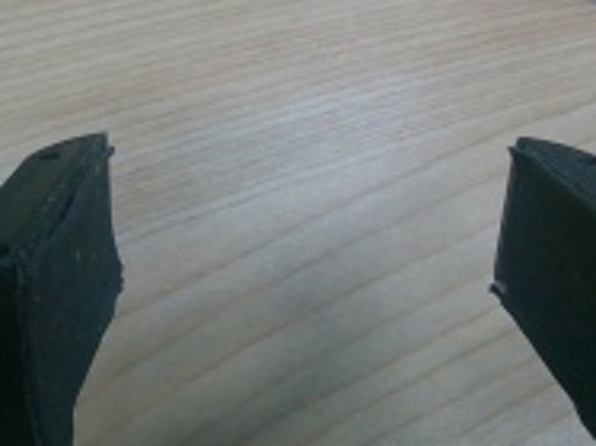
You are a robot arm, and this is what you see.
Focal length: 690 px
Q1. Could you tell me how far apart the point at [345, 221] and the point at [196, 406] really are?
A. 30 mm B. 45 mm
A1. B.

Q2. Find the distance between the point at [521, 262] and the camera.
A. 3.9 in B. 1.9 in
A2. A.

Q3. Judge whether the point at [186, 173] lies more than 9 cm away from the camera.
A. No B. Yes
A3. B.

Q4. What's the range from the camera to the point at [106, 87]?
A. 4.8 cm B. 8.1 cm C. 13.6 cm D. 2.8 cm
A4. C.

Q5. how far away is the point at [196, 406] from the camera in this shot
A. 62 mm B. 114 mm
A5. B.

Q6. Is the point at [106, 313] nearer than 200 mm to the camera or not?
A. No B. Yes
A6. B.

